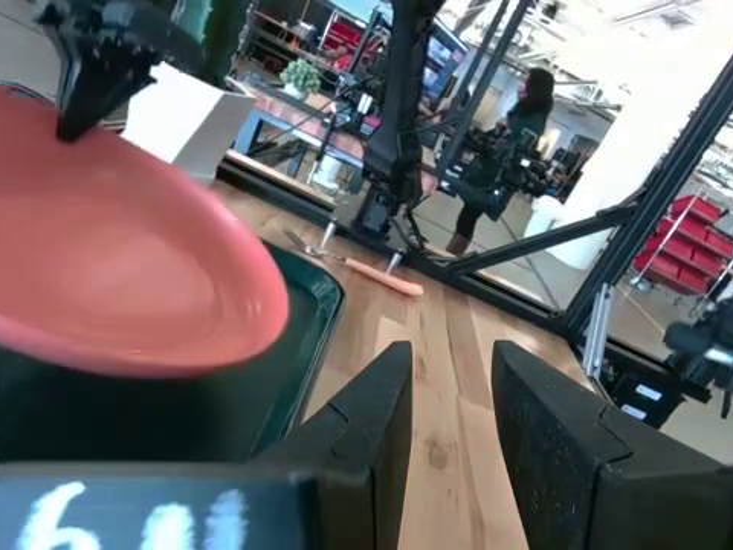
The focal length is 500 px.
The tray at 14,410 lies roughly 27.3 centimetres from the fingertips.
